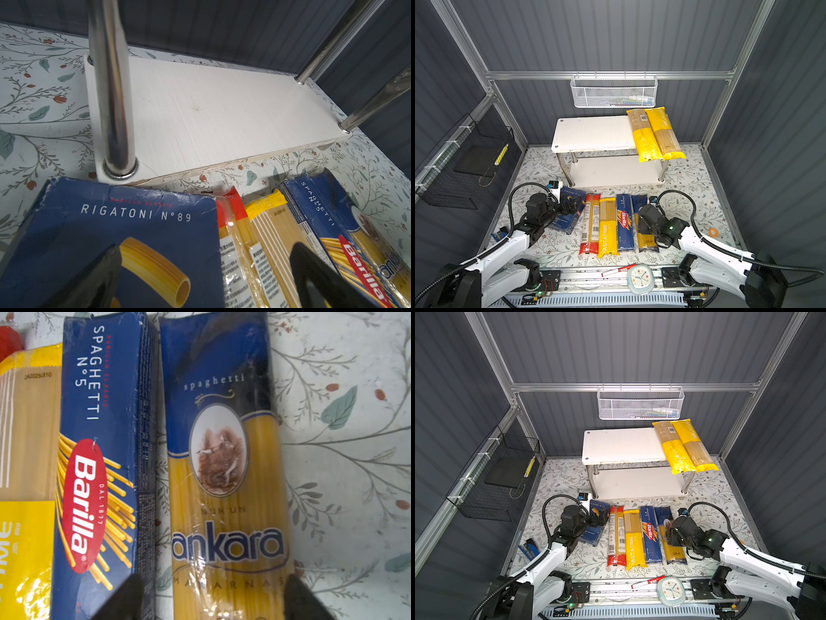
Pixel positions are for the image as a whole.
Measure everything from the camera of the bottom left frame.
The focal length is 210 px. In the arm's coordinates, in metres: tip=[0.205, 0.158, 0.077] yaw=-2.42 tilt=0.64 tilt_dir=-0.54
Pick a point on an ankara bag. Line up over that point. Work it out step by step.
Ankara bag: pixel (227, 477)
Where the gripper would land: (225, 559)
Gap right in the picture ~ 0.002 m
Gap up in the picture ~ 0.049 m
Picture right, in the arm's axes = (cos(yaw), sin(yaw)) = (cos(-2.42), sin(-2.42)) = (-0.751, -0.661)
Picture up, in the arm's axes = (-sin(yaw), cos(yaw)) = (0.661, -0.751)
Move = gap right * picture right + gap up * picture up = 0.002 * (-0.751, -0.661) + 0.049 * (0.661, -0.751) = (0.031, -0.038) m
New position = tip + move = (0.205, 0.158) + (0.031, -0.038) = (0.236, 0.120) m
Length of the move = sqrt(0.031**2 + (-0.038)**2) = 0.049 m
Lined up already (within 0.02 m)? 0.049 >= 0.02, so no
